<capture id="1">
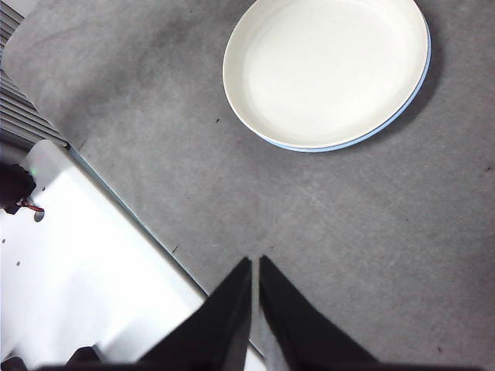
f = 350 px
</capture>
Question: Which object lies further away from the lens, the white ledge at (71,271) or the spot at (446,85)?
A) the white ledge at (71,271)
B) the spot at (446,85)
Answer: A

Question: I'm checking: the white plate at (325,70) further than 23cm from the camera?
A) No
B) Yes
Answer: B

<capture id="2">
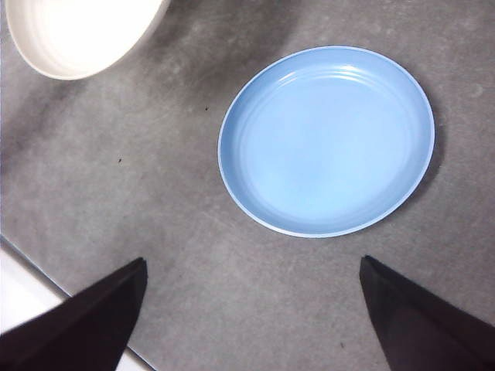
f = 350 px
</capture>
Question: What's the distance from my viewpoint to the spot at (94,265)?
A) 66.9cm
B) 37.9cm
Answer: B

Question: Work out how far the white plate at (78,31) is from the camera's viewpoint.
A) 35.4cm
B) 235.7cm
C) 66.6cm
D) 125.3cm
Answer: A

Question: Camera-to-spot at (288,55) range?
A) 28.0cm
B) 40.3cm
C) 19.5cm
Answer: B

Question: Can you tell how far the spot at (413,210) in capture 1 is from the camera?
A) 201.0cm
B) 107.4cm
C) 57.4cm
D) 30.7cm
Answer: D

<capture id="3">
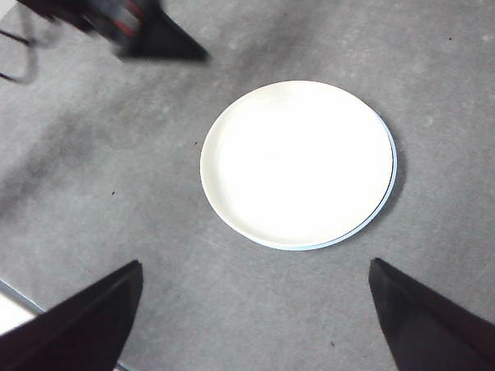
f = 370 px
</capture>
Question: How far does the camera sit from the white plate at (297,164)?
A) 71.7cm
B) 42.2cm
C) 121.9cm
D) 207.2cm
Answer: B

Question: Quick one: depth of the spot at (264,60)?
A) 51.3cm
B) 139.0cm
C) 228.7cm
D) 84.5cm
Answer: A

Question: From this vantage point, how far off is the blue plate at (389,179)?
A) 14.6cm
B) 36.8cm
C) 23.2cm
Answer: B

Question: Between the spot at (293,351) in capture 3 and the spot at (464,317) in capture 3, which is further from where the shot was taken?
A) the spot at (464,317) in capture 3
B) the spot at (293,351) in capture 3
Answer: B

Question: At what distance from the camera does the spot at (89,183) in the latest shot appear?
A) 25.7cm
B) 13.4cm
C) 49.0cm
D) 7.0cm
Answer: C

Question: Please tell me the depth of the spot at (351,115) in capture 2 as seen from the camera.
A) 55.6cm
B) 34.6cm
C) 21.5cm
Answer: B

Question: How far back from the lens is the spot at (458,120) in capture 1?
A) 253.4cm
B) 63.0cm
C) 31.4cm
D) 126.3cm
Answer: C

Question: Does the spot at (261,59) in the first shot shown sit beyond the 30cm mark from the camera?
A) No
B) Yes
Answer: B

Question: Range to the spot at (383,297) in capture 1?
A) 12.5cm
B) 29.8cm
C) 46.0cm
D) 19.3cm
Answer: B

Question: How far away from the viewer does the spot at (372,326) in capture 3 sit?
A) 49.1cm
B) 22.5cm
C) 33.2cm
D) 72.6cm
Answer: C

